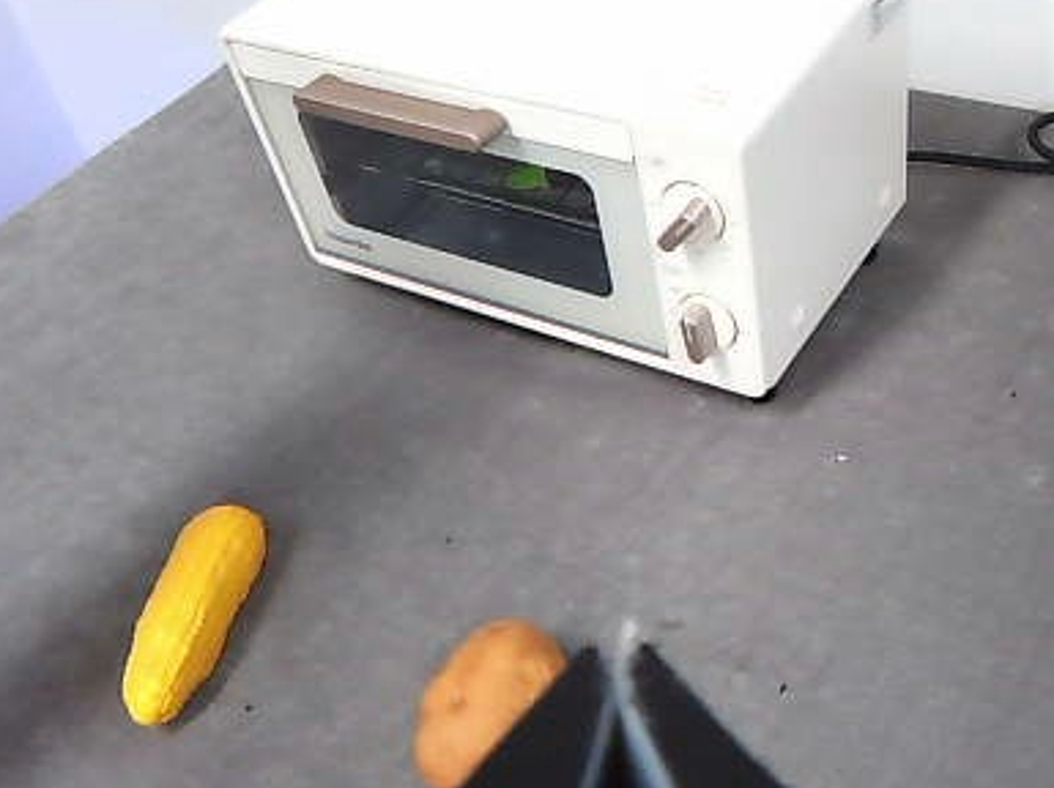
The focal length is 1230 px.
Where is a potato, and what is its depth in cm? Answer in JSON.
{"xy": [499, 671], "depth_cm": 57.7}
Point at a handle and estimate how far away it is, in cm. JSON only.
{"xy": [329, 97], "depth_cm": 71.6}
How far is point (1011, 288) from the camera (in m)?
0.783
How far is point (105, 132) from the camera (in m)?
1.651
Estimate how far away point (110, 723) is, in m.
0.655
